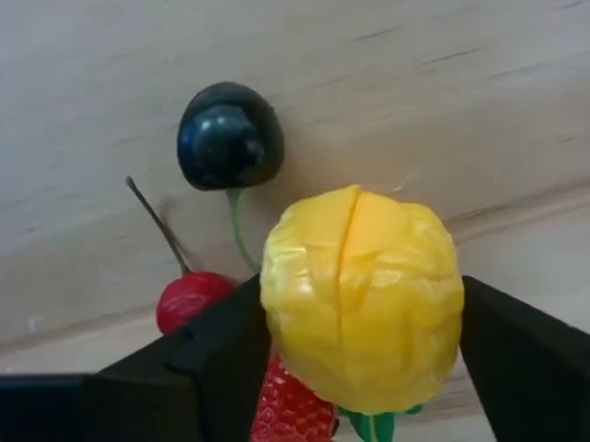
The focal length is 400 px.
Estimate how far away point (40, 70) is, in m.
0.099
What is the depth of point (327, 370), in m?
0.085
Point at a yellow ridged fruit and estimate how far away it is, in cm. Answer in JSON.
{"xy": [362, 299], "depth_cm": 8.0}
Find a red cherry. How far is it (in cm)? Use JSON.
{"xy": [189, 299], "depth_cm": 10.6}
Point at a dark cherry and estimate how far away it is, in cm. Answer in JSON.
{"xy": [230, 135], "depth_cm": 8.8}
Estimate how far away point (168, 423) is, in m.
0.049
